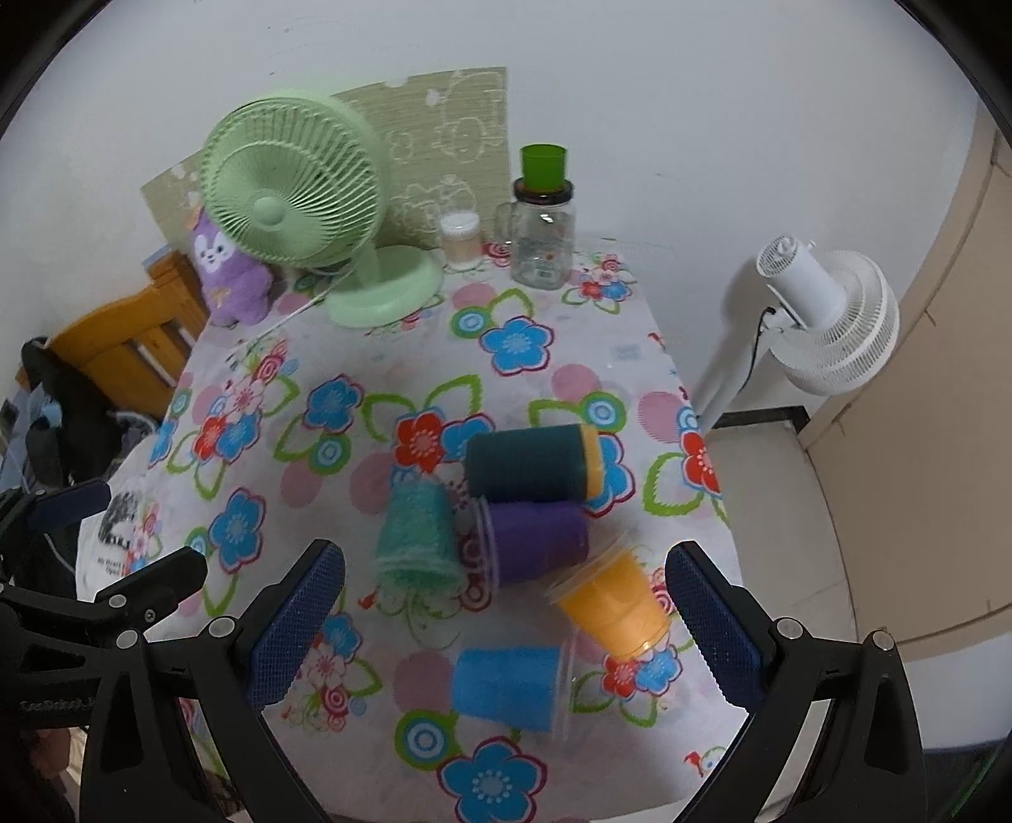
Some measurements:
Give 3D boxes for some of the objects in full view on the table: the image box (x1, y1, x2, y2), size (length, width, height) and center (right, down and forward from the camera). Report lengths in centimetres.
- orange plastic cup: [547, 538, 671, 660], [7.7, 6.2, 7.2], [7.5, 14.5, 24.8] cm
- teal plastic cup: [376, 479, 465, 594], [8.3, 6.9, 7.1], [-6.1, 10.0, 28.8] cm

